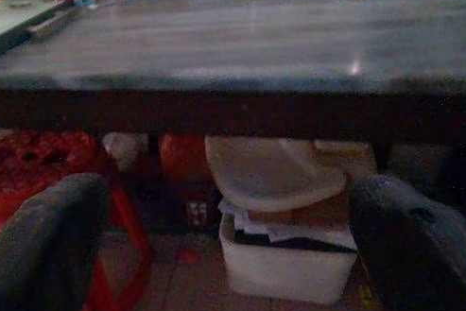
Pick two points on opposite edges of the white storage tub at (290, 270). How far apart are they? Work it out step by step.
Physical span ~ 29.0 cm
Edge pixels: (223, 251), (344, 286)
Span in pixels = sqrt((344 - 223)**2 + (286 - 251)**2) = 126 px
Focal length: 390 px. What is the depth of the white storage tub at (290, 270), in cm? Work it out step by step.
Distance = focal length * physical span / span in pixels = 390 * 29.0 / 126 = 89.8 cm
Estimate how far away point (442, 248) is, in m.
0.068
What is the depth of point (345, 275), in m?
0.859
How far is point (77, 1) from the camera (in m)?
0.691
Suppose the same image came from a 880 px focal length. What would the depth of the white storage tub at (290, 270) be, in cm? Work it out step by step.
Distance = focal length * physical span / span in pixels = 880 * 29.0 / 126 = 202.5 cm
